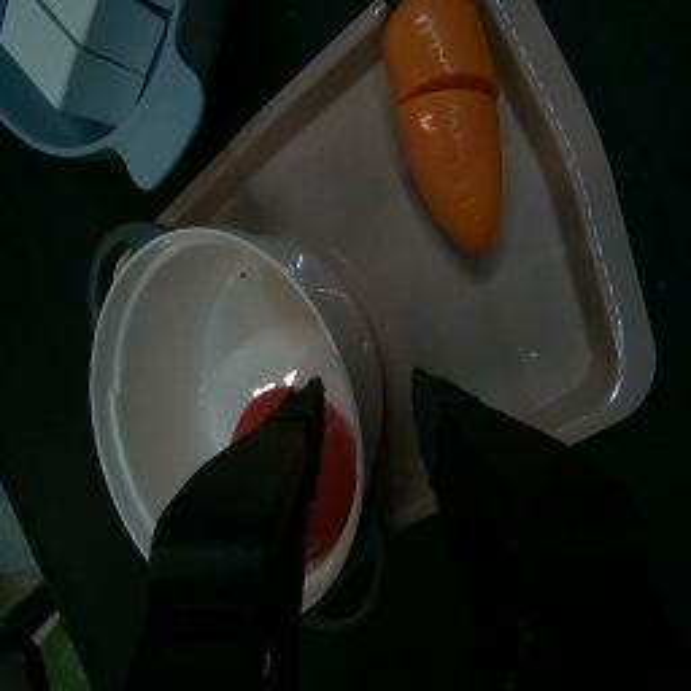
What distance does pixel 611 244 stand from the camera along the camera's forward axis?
150mm

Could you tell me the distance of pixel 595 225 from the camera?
150mm

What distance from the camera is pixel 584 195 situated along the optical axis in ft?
0.490

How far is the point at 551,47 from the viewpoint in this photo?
0.147 metres

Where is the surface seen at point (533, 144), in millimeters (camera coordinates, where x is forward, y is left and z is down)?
(155, -69, -56)

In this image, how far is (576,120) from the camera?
14.8cm

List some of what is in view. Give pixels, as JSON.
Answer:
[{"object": "tray", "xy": [581, 298]}, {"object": "white pot", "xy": [190, 352]}, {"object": "carrot", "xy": [449, 114]}]

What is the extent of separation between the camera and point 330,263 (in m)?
0.186

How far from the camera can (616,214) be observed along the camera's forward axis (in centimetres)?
14.9

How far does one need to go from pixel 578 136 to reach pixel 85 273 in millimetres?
247

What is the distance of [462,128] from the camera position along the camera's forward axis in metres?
0.139

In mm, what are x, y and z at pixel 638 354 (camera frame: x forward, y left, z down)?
(152, -106, 2)
